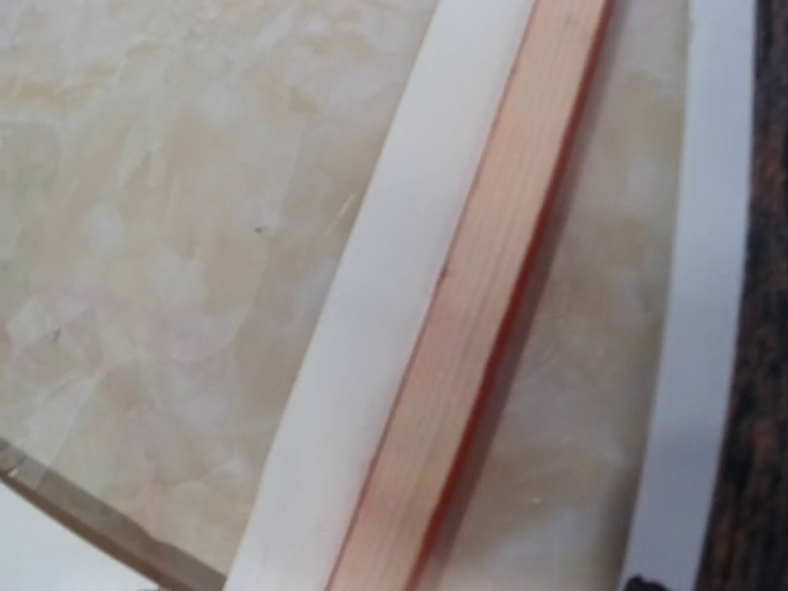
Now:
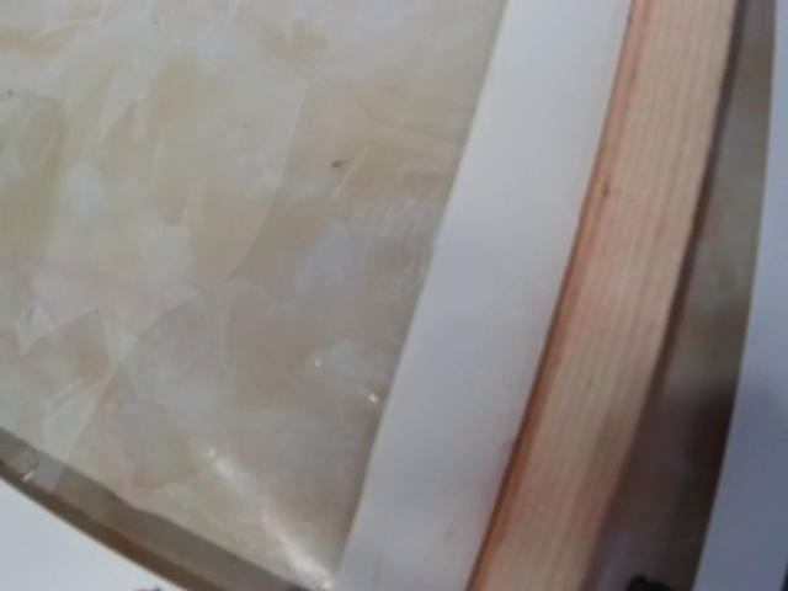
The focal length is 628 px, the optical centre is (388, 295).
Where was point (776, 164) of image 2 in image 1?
[685, 207]
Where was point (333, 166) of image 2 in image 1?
[324, 212]
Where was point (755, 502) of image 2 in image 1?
[672, 481]
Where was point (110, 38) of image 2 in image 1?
[126, 95]
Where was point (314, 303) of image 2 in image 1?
[309, 325]
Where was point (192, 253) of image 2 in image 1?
[204, 283]
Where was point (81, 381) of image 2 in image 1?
[104, 394]
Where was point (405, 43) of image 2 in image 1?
[384, 108]
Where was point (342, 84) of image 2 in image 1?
[332, 142]
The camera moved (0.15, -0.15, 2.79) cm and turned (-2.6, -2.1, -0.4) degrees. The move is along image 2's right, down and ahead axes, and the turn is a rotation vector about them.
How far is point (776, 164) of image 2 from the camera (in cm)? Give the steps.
Match in image 1: (685, 207)
Lens distortion: too large to triangulate
Depth ≈ 10.4 cm
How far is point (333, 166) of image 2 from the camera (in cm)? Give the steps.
Match in image 1: (324, 212)
Lens distortion: small
With the camera's turn undone = (324, 212) rotated by (2.6, 2.1, 0.4) degrees = (347, 183)
Shift in y = 183 − 166 = 17 px
Pixels from centre = 183 − 295 = -112 px
Depth = (focal length × move down − pixels from centre × move ahead) / shift = (628 × (-0.15) − (-112) × 2.79) / 17 = (-94.2 − (-312.48)) / 17 = 218.28 / 17 = 12.8 cm
